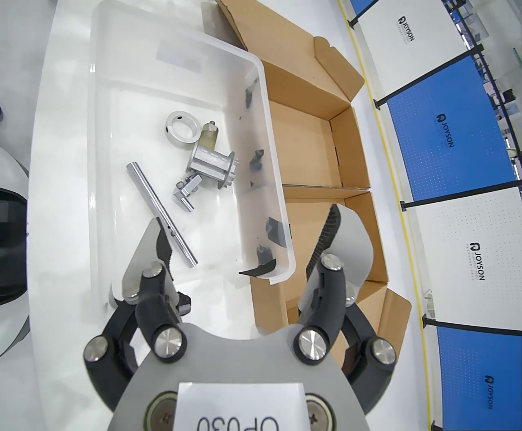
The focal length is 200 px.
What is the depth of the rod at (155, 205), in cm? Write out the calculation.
Physical size ≈ 14.8 cm
Edge pixels: (129, 163), (193, 267)
Apparent size = √((193 - 129)² + (267 - 163)²) = 122 px
Distance from the camera = focal length × physical size / apparent size = 200 × 14.8 / 122 = 24.3 cm
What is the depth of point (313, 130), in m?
0.475
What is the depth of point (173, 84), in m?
0.279
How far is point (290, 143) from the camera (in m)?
0.420
